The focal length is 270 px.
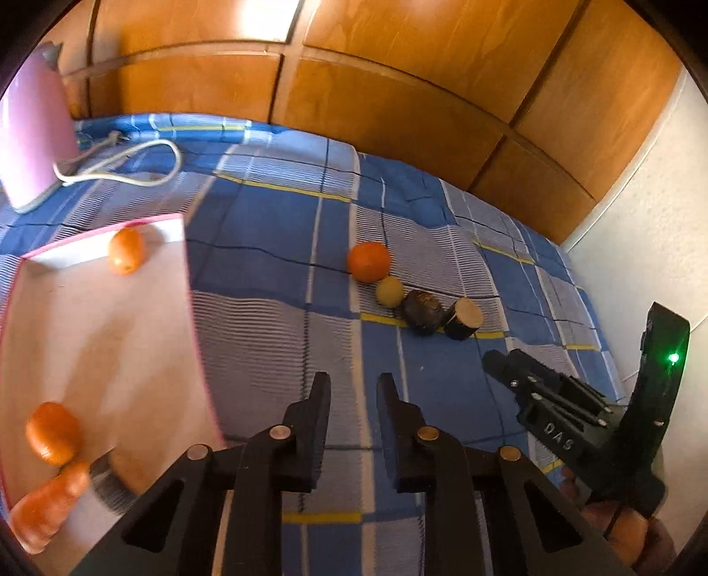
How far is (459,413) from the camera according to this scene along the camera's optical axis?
0.200 m

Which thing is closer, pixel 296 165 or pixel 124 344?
pixel 124 344

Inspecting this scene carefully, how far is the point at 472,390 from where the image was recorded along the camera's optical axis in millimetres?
219

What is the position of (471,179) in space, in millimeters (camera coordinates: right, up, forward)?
(230, 249, 445)

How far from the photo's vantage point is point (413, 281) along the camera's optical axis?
0.274m

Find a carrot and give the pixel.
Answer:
(49,505)

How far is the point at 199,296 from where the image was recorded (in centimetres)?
18.5

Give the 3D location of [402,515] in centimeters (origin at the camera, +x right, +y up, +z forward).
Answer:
(3.3, -13.5, 13.8)

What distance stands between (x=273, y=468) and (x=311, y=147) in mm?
389

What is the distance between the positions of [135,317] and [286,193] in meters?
0.208

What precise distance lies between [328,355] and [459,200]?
34.6cm

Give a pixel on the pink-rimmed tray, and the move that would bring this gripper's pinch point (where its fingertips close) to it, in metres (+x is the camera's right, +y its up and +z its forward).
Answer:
(151, 340), offset (-0.138, 0.013, 0.019)

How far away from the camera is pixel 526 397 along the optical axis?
0.142m

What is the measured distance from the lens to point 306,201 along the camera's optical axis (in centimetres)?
28.7

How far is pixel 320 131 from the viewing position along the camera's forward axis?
1.198 feet

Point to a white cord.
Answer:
(133, 177)

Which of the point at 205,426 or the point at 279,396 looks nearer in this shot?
the point at 205,426

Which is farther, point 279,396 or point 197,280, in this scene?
point 197,280

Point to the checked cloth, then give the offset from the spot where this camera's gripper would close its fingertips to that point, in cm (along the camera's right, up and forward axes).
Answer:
(275, 231), offset (-7.4, 10.9, 11.7)

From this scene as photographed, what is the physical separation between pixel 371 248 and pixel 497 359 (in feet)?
0.455

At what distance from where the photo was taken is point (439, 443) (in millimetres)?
72
